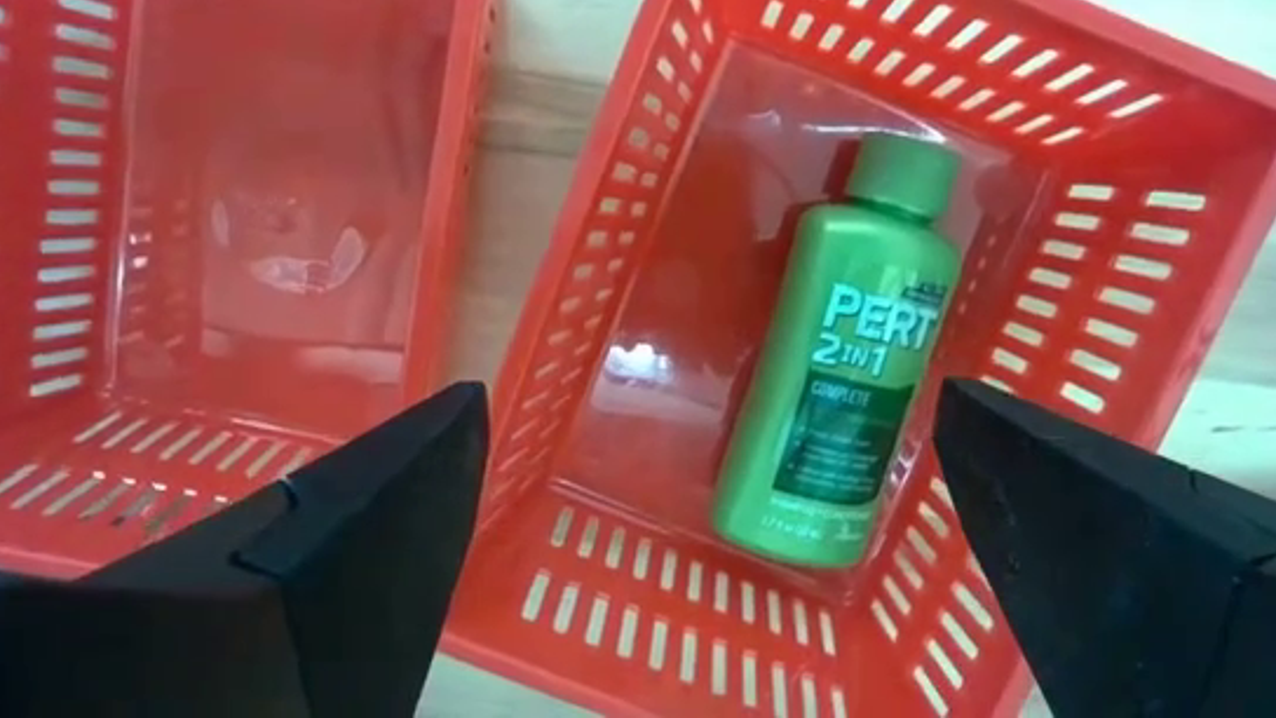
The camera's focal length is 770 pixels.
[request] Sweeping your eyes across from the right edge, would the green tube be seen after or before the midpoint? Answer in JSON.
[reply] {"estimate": "before"}
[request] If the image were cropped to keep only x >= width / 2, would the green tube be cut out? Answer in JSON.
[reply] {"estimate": "no"}
